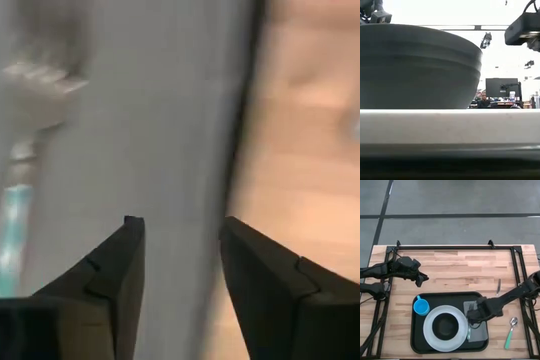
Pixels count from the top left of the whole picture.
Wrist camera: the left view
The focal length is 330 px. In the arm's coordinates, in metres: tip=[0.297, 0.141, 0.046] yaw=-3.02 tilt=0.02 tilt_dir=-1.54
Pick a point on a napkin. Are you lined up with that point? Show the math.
Napkin: pixel (142, 120)
Going straight down, the gripper lands at: (181, 181)
Gap right in the picture ≈ -0.019 m
Gap up in the picture ≈ 0.029 m
Picture right, in the arm's axes = (cos(yaw), sin(yaw)) = (cos(-3.02), sin(-3.02)) = (-0.993, -0.121)
Picture up, in the arm's axes = (-sin(yaw), cos(yaw)) = (0.121, -0.993)
Move = gap right * picture right + gap up * picture up = -0.019 * (-0.993, -0.121) + 0.029 * (0.121, -0.993) = (0.022, -0.026) m
New position = tip + move = (0.297, 0.141) + (0.022, -0.026) = (0.319, 0.115) m
Length of the move = sqrt(0.022^2 + (-0.026)^2) = 0.034 m
Lined up (within 0.02 m)? 0.034 >= 0.02, so no
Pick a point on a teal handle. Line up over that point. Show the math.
Teal handle: pixel (18, 195)
Going straight down, the gripper lands at: (181, 181)
Gap right in the picture ≈ -0.079 m
Gap up in the picture ≈ -0.006 m
Picture right, in the arm's axes = (cos(yaw), sin(yaw)) = (cos(-3.02), sin(-3.02)) = (-0.993, -0.121)
Picture up, in the arm's axes = (-sin(yaw), cos(yaw)) = (0.121, -0.993)
Move = gap right * picture right + gap up * picture up = -0.079 * (-0.993, -0.121) + (-0.006) * (0.121, -0.993) = (0.078, 0.016) m
New position = tip + move = (0.297, 0.141) + (0.078, 0.016) = (0.375, 0.157) m
Length of the move = sqrt(0.078^2 + 0.016^2) = 0.080 m
Lined up before the move (within 0.02 m)? 0.080 >= 0.02, so no
